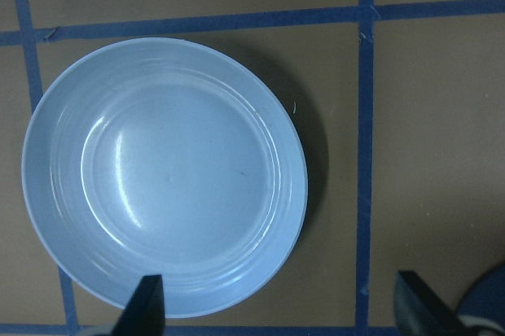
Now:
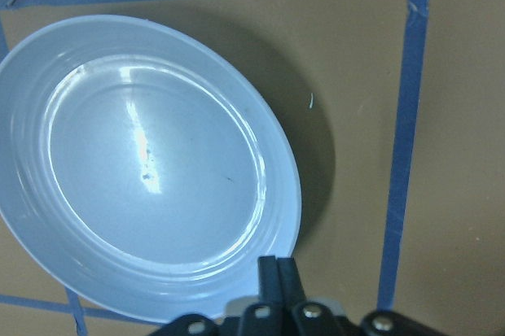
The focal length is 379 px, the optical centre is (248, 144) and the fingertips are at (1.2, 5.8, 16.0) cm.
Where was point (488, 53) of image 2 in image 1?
[417, 67]
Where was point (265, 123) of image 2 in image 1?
[273, 120]
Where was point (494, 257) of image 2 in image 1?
[442, 229]
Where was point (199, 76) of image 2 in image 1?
[219, 86]
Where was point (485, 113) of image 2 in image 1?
[420, 111]
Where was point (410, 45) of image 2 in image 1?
[363, 63]
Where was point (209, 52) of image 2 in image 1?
[231, 60]
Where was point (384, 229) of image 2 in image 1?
[356, 212]
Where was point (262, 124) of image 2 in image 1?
[270, 121]
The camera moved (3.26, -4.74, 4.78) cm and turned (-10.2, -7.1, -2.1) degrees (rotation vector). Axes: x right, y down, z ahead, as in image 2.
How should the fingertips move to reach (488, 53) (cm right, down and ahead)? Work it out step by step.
Same point in image 1: (417, 67)
Lens distortion: small
Without the rotation = (417, 67) rotated by (10.2, 7.1, 2.1) degrees = (493, -7)
Parallax in y = -7 − 53 = -60 px
Pixels from centre = -7 − 144 = -151 px
Depth = (focal length × move down − pixels from centre × move ahead) ÷ parallax = (379 × (-4.74) − (-151) × 4.78) ÷ (-60) = (-1796.46 − (-721.78)) ÷ (-60) = -1074.68 ÷ (-60) = 17.9 cm
Right of the camera = (x − centre x) × depth ÷ focal length = (488 − 248) × 17.9 ÷ 379 = 11.3 cm
Down from the camera = (y − centre y) × depth ÷ focal length = (53 − 144) × 17.9 ÷ 379 = -4.3 cm
Offset = (right, down, depth) − fingertips = (11.3, -4.3, 17.9) − (1.2, 5.8, 16.0) = (10.1, -10.1, 1.9) cm
Between the fingers? no
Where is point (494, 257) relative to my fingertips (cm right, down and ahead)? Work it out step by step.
Same point in image 1: (442, 229)
Lens distortion: small
Without the rotation = (442, 229) rotated by (10.2, 7.1, 2.1) degrees = (497, 172)
Parallax in y = 172 − 257 = -85 px
Pixels from centre = 172 − 144 = 28 px
Depth = (focal length × move down − pixels from centre × move ahead) ÷ parallax = (379 × (-4.74) − 28 × 4.78) ÷ (-85) = (-1796.46 − 133.84) ÷ (-85) = -1930.3 ÷ (-85) = 22.7 cm
Right of the camera = (x − centre x) × depth ÷ focal length = (494 − 248) × 22.7 ÷ 379 = 14.7 cm
Down from the camera = (y − centre y) × depth ÷ focal length = (257 − 144) × 22.7 ÷ 379 = 6.8 cm
Offset = (right, down, depth) − fingertips = (14.7, 6.8, 22.7) − (1.2, 5.8, 16.0) = (13.5, 1.0, 6.7) cm
Between the fingers? no
